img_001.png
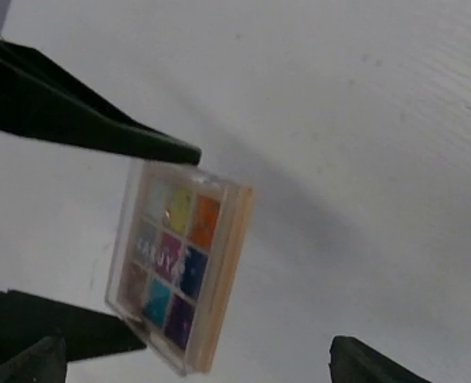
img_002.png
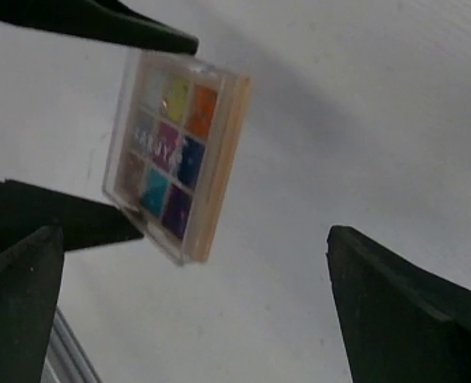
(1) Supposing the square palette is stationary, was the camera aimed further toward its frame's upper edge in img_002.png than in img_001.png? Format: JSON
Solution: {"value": "no"}
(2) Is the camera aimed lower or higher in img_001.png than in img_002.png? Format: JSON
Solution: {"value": "higher"}
